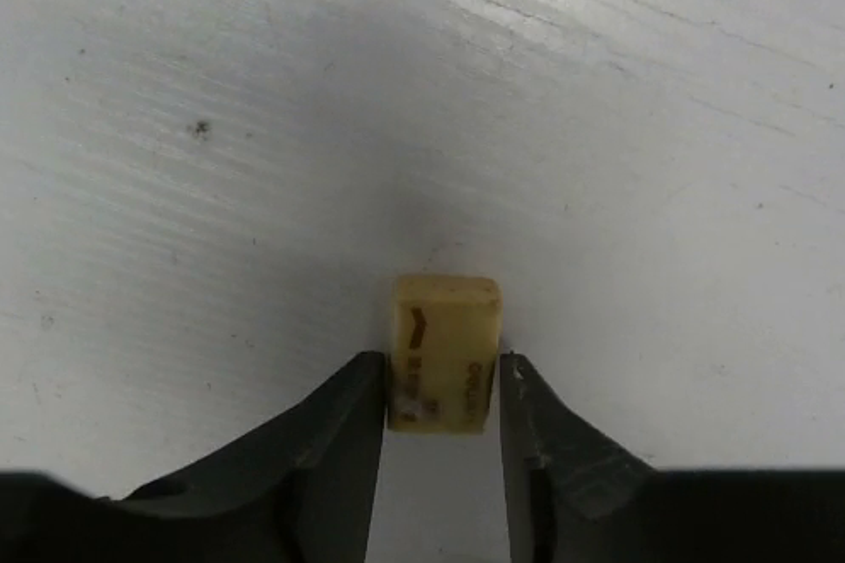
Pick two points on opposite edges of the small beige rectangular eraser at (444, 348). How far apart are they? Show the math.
True size ≈ 3.5 cm
Opposite edges: (440, 432), (448, 274)
Size in the image = sqrt((448 - 440)^2 + (432 - 274)^2) = 158 px
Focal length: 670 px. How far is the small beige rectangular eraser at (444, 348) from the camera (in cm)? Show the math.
Depth = focal length * true size / size in the image = 670 * 3.5 / 158 = 14.8 cm
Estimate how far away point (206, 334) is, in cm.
14.6
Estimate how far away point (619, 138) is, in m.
0.139
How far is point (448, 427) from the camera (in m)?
0.146
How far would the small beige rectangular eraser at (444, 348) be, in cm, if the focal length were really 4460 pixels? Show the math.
Depth = focal length * true size / size in the image = 4460 * 3.5 / 158 = 98.8 cm
